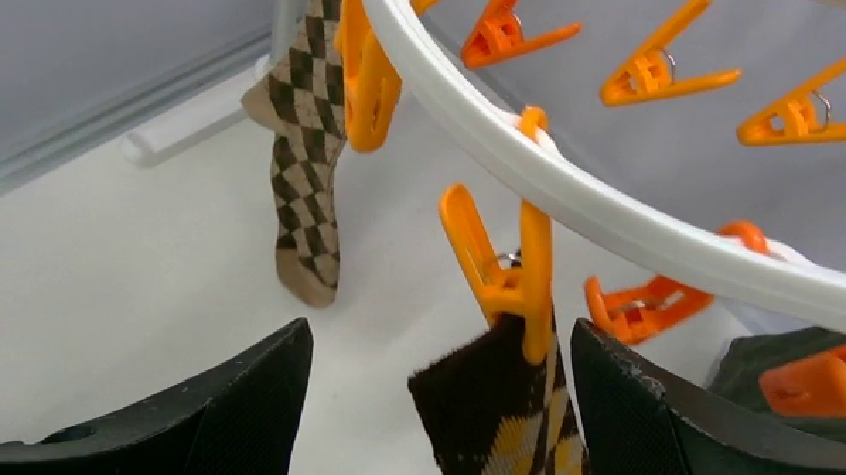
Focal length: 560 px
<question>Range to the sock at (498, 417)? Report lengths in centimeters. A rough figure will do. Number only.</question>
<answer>16</answer>
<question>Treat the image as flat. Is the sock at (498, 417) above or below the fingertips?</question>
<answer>below</answer>
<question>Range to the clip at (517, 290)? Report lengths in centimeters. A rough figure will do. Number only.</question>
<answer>15</answer>
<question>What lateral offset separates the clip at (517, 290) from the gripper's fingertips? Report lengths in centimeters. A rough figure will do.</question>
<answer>right by 2</answer>
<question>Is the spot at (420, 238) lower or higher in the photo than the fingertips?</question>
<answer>higher</answer>
